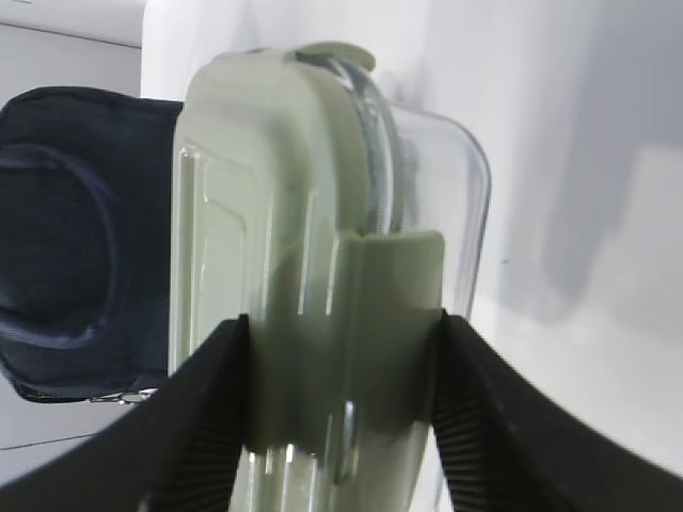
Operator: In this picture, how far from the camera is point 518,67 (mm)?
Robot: 204 mm.
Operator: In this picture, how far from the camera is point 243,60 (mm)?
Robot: 123 mm.
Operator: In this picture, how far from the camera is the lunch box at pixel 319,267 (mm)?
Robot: 93 mm.
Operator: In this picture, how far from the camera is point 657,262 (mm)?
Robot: 159 mm.
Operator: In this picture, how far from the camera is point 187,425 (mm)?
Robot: 74 mm.
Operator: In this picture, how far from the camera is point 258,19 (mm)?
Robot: 432 mm.
